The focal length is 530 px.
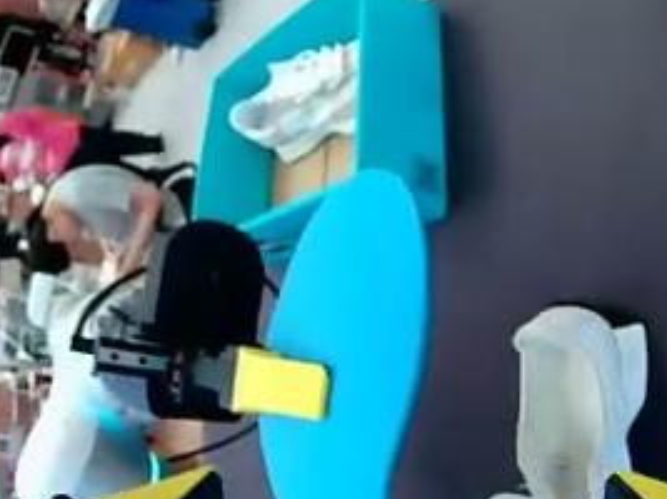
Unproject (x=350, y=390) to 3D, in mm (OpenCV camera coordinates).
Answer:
(6, 52, 191)

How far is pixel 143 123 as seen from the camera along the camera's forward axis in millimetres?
4211

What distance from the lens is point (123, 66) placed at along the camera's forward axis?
4.332 m

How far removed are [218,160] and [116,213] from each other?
3.784ft

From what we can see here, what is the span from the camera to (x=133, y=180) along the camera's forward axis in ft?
6.024

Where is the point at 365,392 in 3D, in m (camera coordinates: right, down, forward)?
(0.011, 0.052, 0.187)

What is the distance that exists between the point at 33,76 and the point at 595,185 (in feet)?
18.390

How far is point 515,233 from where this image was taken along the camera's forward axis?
51.0 cm

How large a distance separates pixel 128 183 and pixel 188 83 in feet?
6.605

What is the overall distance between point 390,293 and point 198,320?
13.4 cm

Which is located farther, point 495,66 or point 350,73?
point 350,73

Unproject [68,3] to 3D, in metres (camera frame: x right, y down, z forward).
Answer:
(-3.359, -3.032, 5.413)

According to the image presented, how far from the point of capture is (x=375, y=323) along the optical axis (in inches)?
7.63

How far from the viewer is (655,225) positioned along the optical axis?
1.298 ft

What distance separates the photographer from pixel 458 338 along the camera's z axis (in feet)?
1.777

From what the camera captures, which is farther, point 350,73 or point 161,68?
point 161,68

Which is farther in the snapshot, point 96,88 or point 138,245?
point 96,88

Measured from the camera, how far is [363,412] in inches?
7.30

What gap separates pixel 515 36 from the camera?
1.806ft

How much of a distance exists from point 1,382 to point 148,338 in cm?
520.4

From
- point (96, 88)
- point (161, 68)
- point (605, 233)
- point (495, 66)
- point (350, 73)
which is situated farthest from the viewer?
point (96, 88)

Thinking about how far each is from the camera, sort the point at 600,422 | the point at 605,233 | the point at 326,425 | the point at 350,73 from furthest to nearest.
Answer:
the point at 350,73 → the point at 605,233 → the point at 600,422 → the point at 326,425

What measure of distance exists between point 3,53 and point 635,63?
23.286 feet
